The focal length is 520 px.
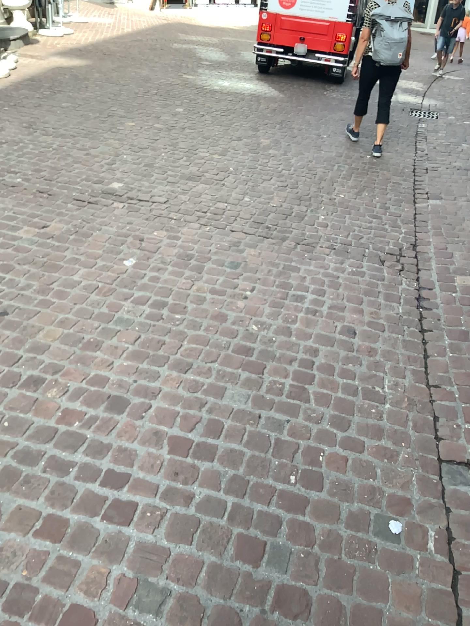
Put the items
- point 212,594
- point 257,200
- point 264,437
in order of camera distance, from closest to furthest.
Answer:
point 212,594 → point 264,437 → point 257,200

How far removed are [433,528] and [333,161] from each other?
12.6 ft

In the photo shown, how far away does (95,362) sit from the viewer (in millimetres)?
2240

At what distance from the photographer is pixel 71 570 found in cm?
149

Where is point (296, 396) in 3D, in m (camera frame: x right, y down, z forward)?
(0.26, 0.37, 2.16)

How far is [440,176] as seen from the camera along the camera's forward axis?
15.6 feet

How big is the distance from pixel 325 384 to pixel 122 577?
3.69 ft

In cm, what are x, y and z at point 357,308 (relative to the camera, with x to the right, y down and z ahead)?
(65, 1, 278)

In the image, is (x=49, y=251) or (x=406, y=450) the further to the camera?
(x=49, y=251)

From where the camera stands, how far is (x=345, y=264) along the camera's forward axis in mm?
3191

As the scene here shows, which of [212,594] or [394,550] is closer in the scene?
[212,594]

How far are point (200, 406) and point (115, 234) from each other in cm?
158

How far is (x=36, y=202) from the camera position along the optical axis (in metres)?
3.57

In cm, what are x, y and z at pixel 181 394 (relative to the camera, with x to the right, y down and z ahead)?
(-21, 35, 212)

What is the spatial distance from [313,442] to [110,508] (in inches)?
30.0

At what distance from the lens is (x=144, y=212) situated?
11.7 ft

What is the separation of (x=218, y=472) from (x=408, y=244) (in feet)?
7.57

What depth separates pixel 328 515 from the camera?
169 centimetres

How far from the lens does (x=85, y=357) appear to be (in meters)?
2.26

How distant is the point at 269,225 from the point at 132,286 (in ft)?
3.95

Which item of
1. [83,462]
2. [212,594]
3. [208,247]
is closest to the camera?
[212,594]

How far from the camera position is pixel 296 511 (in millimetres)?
1697

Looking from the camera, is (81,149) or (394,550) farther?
(81,149)
